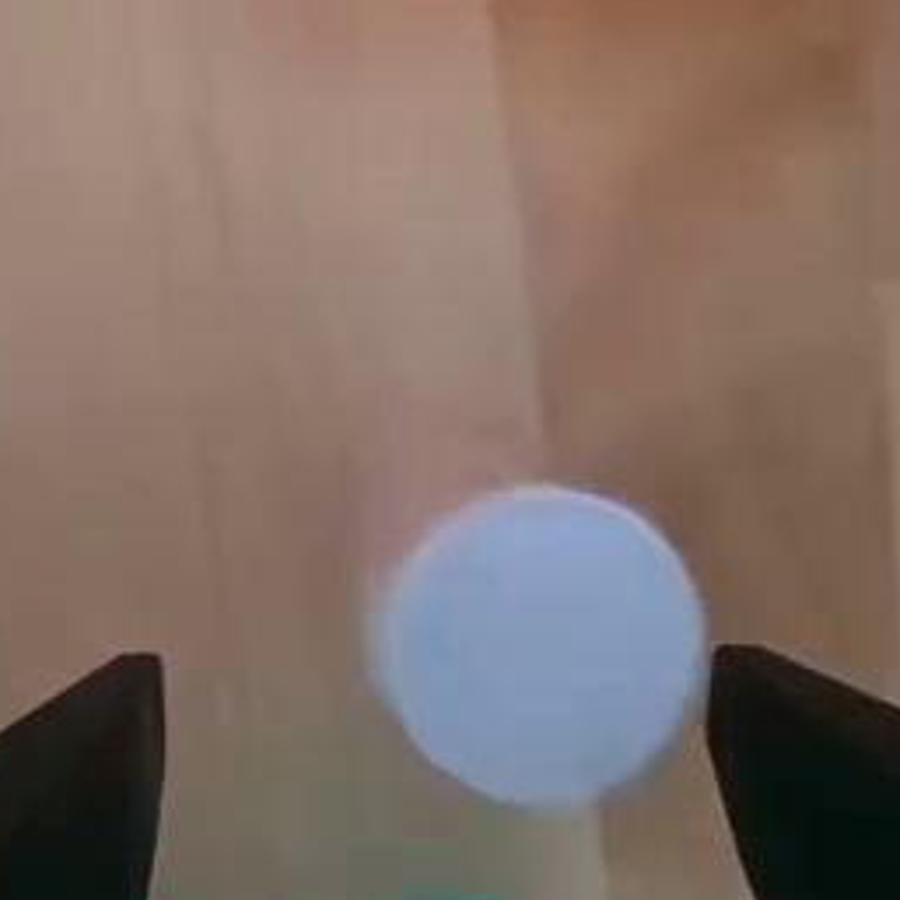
What distance separates the white cap at (537,621) from the camera?
Answer: 3.7 in.
I'm curious how wide the white cap at (537,621) is.
Answer: 1.0 in.
